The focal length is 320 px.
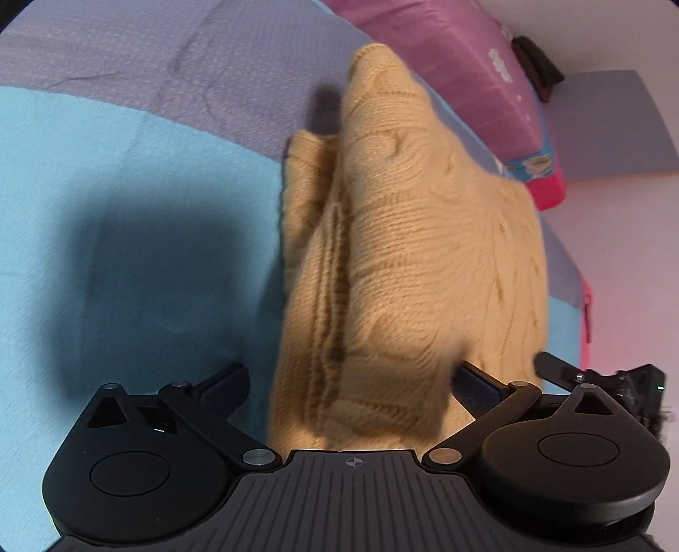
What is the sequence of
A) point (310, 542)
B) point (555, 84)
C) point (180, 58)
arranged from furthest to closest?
point (555, 84)
point (180, 58)
point (310, 542)

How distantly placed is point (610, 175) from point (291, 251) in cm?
133.3

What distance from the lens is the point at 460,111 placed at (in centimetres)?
72.2

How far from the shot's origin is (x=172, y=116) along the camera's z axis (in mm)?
116

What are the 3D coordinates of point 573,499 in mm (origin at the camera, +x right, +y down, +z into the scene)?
(39, 38, 36)

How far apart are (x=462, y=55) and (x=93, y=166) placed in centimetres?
75.1

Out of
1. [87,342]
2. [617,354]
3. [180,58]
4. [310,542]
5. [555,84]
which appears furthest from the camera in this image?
[555,84]

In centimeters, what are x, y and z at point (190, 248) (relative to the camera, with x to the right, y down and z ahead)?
(-7.2, -1.8, 12.6)

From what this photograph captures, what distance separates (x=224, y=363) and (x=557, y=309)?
0.604 meters

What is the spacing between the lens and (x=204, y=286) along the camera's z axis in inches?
5.14

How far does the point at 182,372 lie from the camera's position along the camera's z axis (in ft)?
0.400

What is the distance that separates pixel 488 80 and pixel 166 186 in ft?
2.591

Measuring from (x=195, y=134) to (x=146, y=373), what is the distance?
11.1 cm

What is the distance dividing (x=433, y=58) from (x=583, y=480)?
30.86 inches

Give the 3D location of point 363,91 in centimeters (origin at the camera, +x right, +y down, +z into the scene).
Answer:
(0.5, -8.5, 11.8)

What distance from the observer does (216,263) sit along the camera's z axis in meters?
0.135

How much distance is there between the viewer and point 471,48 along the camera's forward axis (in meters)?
0.530

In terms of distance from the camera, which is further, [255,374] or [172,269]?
[255,374]

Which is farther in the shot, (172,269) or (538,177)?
(538,177)

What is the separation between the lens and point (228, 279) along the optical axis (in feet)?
0.455

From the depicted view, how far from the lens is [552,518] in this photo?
3.7cm

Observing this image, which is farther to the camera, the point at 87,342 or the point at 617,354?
the point at 617,354

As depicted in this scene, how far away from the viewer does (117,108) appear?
0.096 metres
